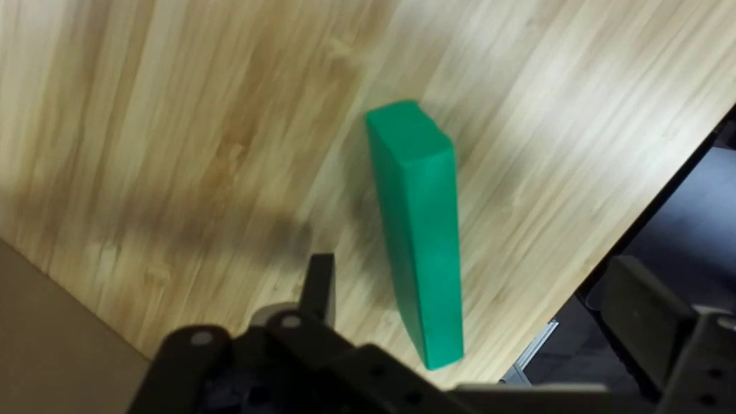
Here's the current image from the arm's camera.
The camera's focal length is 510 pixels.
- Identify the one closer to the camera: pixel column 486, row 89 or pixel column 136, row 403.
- Pixel column 136, row 403 is nearer the lens.
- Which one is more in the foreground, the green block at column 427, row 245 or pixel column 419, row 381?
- Pixel column 419, row 381, it seems.
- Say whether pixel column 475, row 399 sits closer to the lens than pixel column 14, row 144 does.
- yep
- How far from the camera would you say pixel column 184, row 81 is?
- Pixel column 184, row 81 sits about 0.120 meters away.
